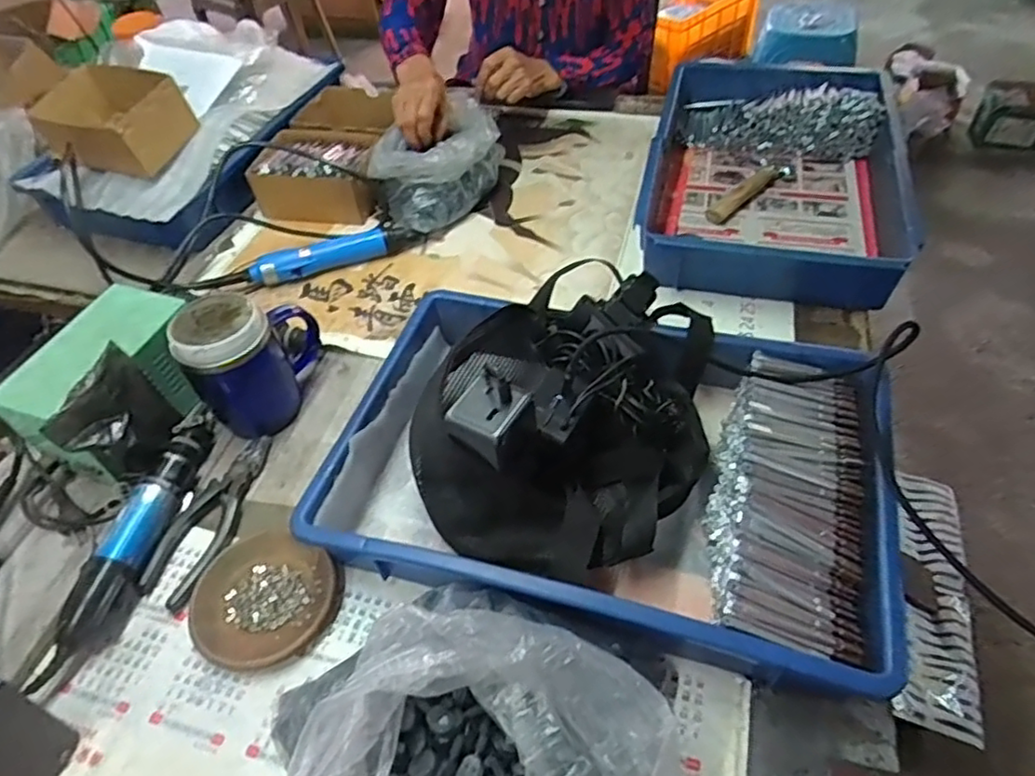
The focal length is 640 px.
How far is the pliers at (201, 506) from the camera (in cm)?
58.0
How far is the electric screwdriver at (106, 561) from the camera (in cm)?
55.9
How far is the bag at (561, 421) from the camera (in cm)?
55.3
